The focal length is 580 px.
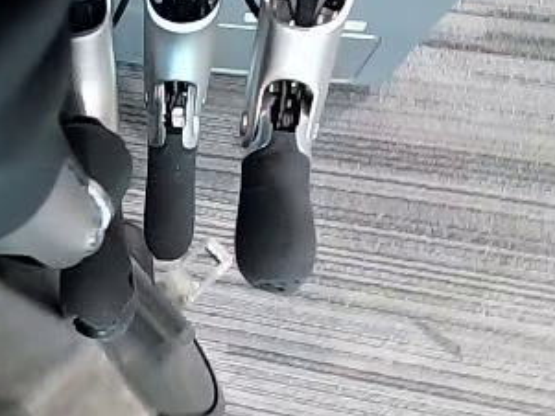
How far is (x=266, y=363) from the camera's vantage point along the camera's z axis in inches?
20.46

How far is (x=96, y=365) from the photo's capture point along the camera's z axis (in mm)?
142

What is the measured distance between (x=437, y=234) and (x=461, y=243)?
0.02 meters

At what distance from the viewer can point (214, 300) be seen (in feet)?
1.70

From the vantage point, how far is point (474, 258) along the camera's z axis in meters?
0.56

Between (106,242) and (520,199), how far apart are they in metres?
0.52

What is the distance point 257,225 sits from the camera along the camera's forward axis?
134mm

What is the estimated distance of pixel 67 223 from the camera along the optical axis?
9.7 centimetres

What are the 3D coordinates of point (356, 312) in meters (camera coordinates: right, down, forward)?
(0.068, 0.093, 0.539)

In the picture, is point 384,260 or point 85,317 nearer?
point 85,317

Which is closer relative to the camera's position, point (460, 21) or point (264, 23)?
point (264, 23)

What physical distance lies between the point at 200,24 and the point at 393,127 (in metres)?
0.43

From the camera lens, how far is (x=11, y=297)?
0.12m

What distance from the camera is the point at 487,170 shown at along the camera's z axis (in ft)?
1.90

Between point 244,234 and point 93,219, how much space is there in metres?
0.04

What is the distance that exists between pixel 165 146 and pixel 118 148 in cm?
4.7

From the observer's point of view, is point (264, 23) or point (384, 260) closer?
point (264, 23)

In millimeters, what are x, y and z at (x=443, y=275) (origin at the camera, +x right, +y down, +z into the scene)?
(140, 61, 556)

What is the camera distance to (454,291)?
55.6 centimetres

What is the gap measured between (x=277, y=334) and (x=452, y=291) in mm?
155

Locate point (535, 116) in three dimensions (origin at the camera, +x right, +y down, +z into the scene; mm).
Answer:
(217, -76, 593)
